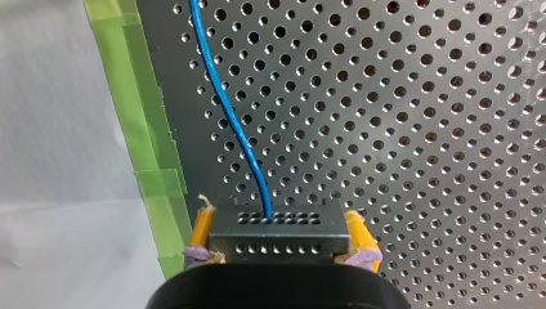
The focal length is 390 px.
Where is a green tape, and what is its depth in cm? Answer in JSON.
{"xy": [115, 18], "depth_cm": 28.5}
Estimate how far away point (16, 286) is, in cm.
40.9
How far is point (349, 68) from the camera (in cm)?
28.7
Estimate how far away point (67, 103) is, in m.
0.32
